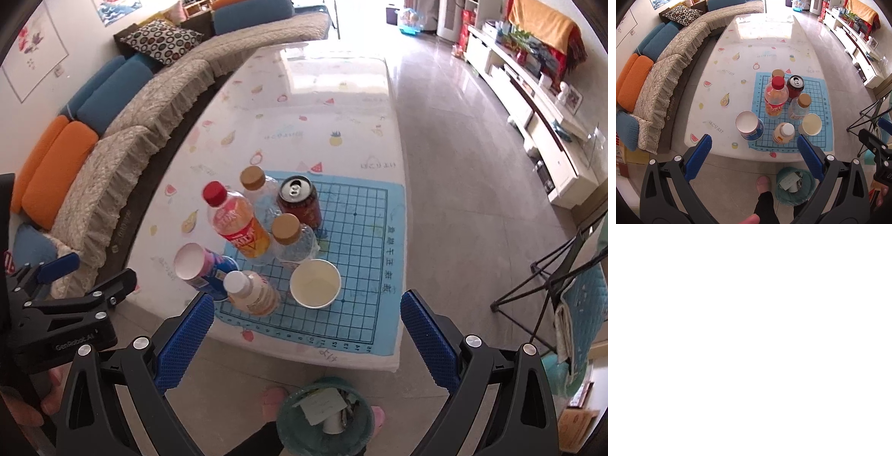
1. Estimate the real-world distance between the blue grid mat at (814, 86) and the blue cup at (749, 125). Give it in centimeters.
The distance is about 37 cm.
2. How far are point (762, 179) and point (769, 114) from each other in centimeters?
I'd say 62 cm.
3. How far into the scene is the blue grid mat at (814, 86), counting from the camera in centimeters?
Close to 45 cm.
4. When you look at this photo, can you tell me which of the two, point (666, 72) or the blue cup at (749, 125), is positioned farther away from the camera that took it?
Point (666, 72) is further.
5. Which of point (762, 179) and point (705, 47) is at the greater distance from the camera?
I think point (705, 47).
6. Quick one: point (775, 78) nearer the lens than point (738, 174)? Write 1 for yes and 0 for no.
1
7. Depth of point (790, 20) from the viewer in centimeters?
Maybe 74 cm.
